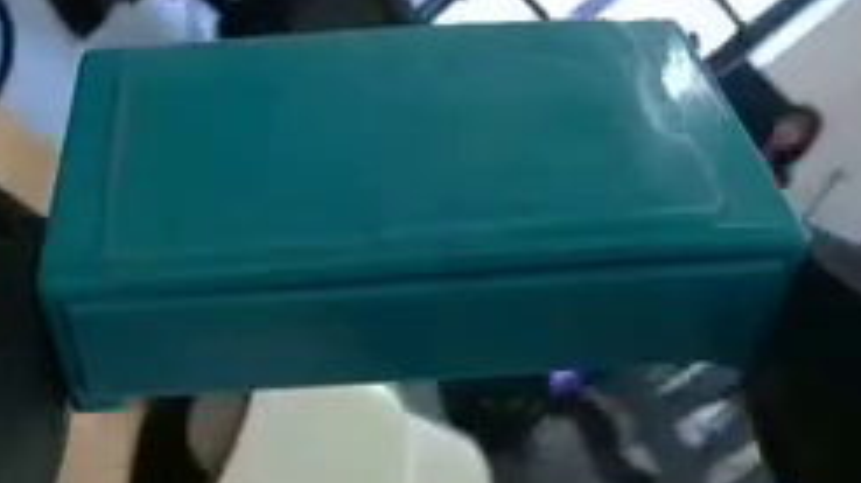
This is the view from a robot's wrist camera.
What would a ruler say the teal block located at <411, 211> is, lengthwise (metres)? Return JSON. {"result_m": 0.062}
